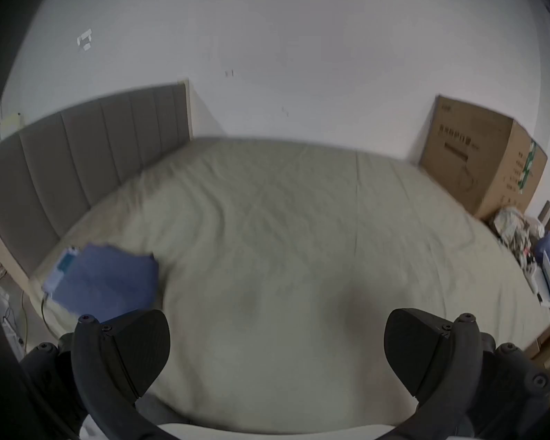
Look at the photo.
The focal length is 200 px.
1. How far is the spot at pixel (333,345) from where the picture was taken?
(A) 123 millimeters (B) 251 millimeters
(B)
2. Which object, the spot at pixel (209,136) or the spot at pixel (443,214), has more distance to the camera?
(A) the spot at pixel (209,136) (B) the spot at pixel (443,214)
(A)
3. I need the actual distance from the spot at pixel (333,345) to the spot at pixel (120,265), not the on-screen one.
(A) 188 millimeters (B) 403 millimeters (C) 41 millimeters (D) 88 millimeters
(B)
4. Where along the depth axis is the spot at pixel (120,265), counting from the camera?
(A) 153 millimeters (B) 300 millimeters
(B)
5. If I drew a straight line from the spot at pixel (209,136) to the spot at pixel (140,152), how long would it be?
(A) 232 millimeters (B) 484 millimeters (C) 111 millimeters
(B)
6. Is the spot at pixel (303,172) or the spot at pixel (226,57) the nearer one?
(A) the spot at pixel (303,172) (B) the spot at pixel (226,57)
(A)
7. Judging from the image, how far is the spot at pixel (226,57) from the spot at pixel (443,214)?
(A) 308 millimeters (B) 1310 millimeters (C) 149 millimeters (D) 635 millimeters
(B)
